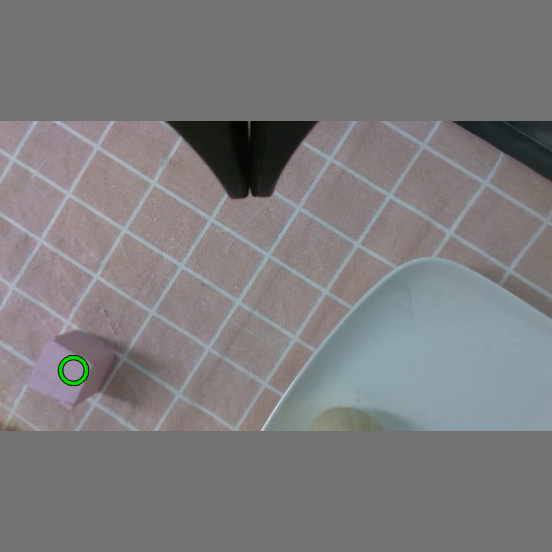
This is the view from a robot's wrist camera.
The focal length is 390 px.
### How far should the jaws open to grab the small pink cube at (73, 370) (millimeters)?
Around 50mm

